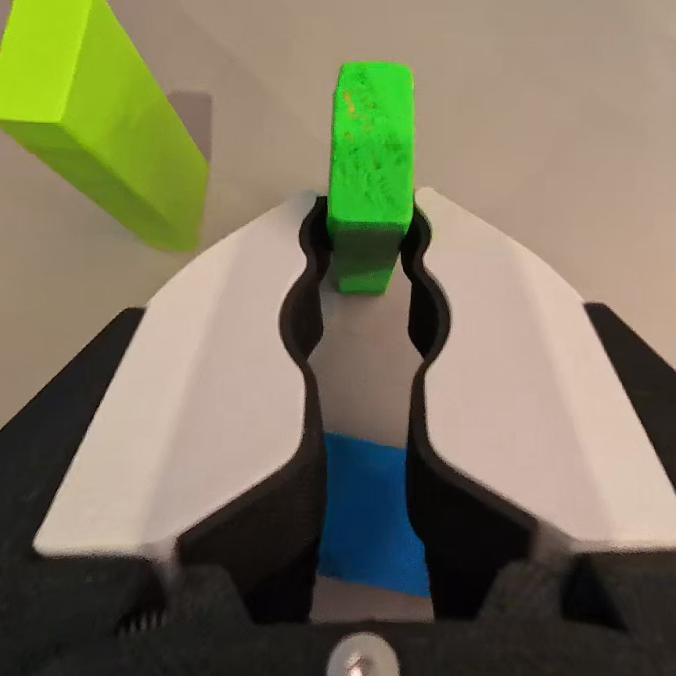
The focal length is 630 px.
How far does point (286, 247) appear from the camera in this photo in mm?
108

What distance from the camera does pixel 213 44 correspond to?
204mm

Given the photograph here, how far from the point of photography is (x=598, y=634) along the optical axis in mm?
56

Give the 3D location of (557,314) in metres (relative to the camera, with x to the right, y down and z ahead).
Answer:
(0.033, -0.004, 0.093)

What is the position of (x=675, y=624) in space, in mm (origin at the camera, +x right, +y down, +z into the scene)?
(31, 25, 60)

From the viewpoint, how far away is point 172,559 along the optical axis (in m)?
0.069

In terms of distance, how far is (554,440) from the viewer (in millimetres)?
76

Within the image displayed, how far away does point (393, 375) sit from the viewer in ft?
0.618

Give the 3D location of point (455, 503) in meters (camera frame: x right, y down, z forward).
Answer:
(0.013, 0.017, 0.073)

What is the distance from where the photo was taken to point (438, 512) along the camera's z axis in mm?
76

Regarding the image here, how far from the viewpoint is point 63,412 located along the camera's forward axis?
83 millimetres

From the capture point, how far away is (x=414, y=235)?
0.396 ft
